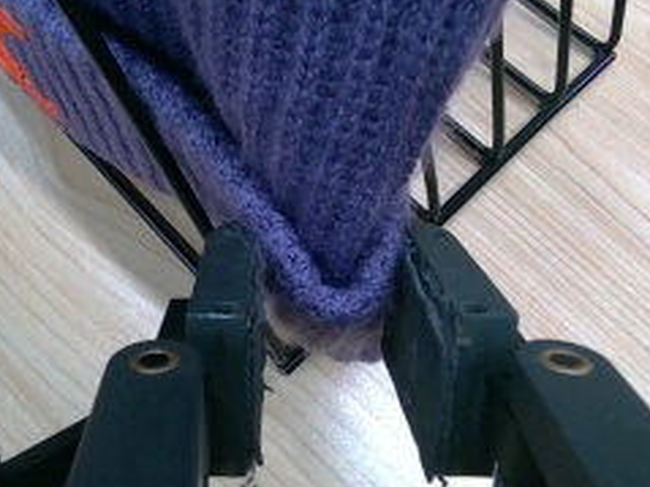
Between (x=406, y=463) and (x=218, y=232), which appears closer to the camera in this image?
(x=218, y=232)

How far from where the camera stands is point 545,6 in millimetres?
224

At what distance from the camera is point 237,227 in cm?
9.7

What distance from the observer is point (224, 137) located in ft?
0.317

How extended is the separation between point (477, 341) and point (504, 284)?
11.9cm

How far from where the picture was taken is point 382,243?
9.2 cm

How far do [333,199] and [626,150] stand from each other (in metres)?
0.156

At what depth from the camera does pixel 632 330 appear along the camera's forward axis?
186 millimetres

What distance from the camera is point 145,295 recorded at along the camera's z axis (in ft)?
0.571

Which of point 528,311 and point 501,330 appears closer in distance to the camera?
point 501,330

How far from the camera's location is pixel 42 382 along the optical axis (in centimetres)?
16.4

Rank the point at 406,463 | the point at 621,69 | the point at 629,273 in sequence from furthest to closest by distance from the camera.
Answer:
the point at 621,69, the point at 629,273, the point at 406,463

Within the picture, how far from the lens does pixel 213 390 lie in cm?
7.4

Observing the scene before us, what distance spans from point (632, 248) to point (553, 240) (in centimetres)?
2.5

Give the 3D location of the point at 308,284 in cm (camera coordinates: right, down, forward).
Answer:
(-0.3, 0.6, 9.2)

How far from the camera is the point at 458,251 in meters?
0.091

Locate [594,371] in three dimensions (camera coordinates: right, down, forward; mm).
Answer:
(30, 14, 70)

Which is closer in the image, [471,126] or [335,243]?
[335,243]

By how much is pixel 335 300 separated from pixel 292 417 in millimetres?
88

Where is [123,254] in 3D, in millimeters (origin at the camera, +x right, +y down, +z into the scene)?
(-62, 3, 177)

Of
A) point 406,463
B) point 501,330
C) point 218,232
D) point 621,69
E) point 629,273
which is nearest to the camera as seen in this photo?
point 501,330

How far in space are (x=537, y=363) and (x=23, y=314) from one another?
5.93 inches

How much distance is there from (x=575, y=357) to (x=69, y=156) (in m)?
0.165
